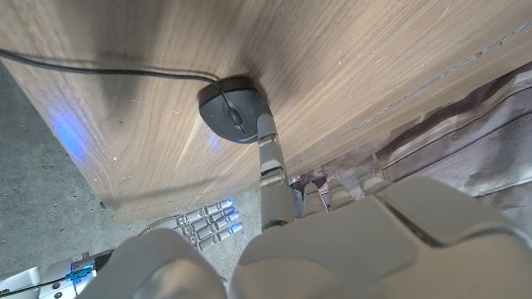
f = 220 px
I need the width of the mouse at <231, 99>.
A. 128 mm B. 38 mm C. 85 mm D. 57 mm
D
